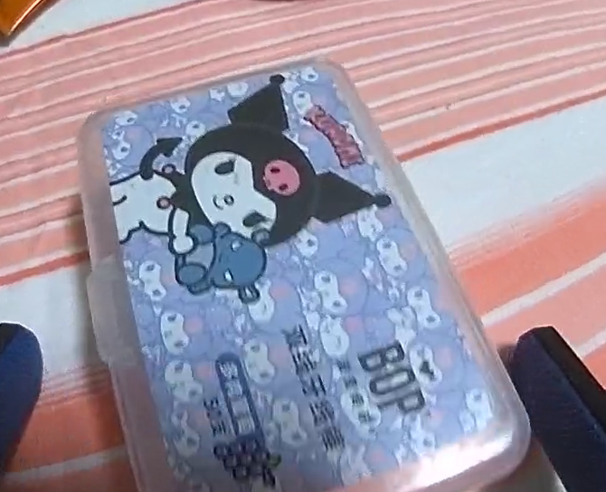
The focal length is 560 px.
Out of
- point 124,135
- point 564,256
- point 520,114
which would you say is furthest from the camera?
point 520,114

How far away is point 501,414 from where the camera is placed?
3.29 inches

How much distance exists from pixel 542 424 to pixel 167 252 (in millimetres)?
79

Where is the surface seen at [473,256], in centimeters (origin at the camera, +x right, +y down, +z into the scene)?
(4.2, 0.3, 13.4)

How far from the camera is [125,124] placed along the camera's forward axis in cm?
10.5

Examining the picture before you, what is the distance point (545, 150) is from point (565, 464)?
9.3 centimetres

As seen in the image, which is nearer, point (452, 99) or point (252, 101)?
point (252, 101)

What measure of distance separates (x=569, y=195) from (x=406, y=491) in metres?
0.101

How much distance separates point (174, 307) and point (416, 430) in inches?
1.67

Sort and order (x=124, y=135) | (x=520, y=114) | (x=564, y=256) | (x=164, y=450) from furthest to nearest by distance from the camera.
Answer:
(x=520, y=114) → (x=564, y=256) → (x=124, y=135) → (x=164, y=450)

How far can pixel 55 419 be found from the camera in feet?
0.360

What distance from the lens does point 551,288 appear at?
131mm

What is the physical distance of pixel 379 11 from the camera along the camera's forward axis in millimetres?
176

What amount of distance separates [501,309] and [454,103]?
0.064 metres

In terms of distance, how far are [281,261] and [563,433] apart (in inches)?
2.42

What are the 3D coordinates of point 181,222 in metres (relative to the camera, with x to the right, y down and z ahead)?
(-0.021, -0.004, 0.095)

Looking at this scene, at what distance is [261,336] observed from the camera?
0.087 m

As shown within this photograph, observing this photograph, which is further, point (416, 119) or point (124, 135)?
point (416, 119)

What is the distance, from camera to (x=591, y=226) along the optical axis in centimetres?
14.0

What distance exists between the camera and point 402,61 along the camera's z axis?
0.540ft

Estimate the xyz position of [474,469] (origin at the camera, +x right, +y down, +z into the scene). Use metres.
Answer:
(0.027, 0.035, 0.080)

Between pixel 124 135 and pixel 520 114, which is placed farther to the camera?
pixel 520 114

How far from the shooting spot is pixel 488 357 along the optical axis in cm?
8.8
